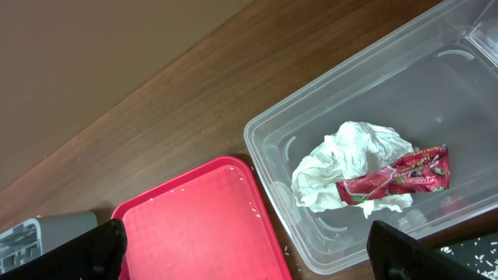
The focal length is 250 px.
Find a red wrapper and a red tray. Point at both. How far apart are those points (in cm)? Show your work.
Red wrapper: pixel (417, 174), depth ≈ 29.3 cm
Red tray: pixel (201, 234), depth ≈ 41.2 cm
Gap across the image ≈ 29.7 cm
Depth gap = 41.2 − 29.3 = 11.9 cm
Total distance = √(gap across the image² + depth gap²) = √(29.7² + 11.9²) = 32.0 cm
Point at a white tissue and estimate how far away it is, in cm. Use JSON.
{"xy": [366, 146], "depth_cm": 31.8}
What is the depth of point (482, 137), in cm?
30.3
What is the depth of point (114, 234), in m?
0.087
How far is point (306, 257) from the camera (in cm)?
25.7
